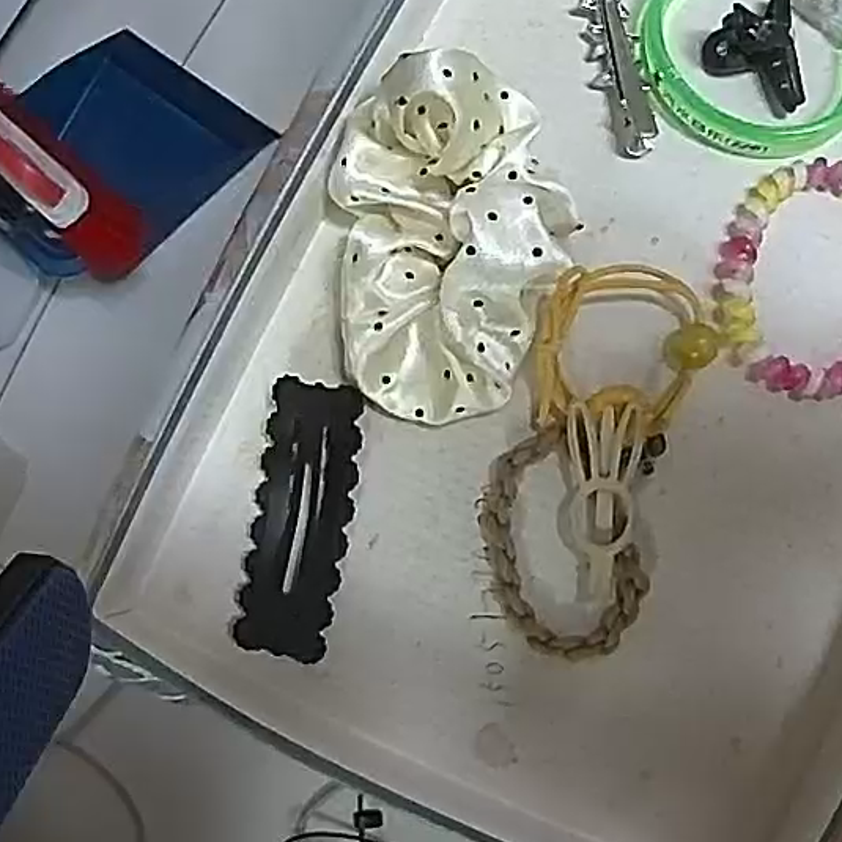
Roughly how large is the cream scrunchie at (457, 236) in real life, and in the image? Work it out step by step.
Real span: about 9.8 cm
Edges: (441, 51), (471, 415)
Span in the image = sqrt((471 - 441)^2 + (415 - 51)^2) = 365 px
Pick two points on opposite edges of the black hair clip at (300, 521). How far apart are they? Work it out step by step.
Real span: about 7.9 cm
Edges: (277, 653), (324, 386)
Span in the image = sqrt((324 - 277)^2 + (653 - 386)^2) = 271 px
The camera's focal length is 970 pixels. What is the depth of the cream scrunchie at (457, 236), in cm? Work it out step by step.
Depth = focal length * real span / span in the image = 970 * 9.8 / 365 = 26.0 cm
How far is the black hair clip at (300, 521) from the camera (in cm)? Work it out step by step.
Depth = focal length * real span / span in the image = 970 * 7.9 / 271 = 28.3 cm
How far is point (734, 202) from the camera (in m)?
0.29
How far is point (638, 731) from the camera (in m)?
0.25
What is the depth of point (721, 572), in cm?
26.3
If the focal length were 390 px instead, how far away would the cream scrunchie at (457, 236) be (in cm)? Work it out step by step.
Depth = focal length * real span / span in the image = 390 * 9.8 / 365 = 10.5 cm
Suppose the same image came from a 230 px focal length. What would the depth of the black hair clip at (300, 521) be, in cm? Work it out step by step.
Depth = focal length * real span / span in the image = 230 * 7.9 / 271 = 6.7 cm
